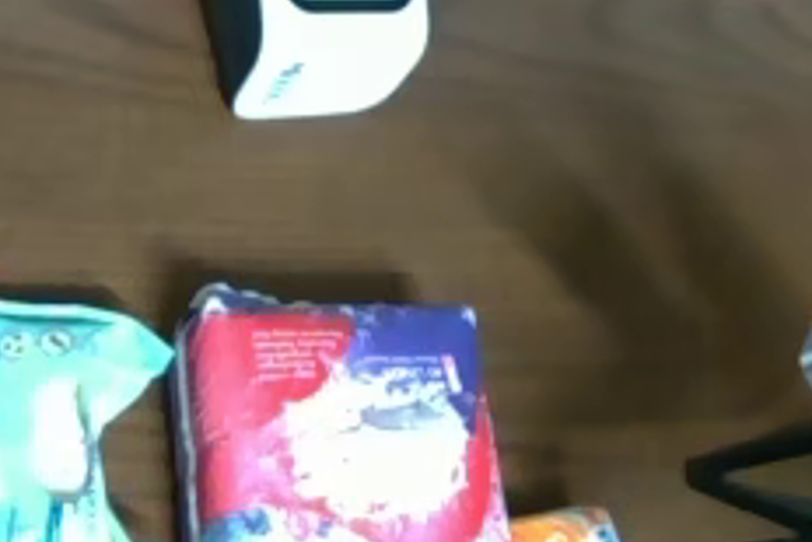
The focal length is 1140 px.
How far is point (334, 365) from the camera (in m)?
0.44
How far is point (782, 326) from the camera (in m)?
0.68
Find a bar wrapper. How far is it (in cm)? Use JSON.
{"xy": [337, 431], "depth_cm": 43.6}
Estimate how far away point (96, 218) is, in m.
0.48
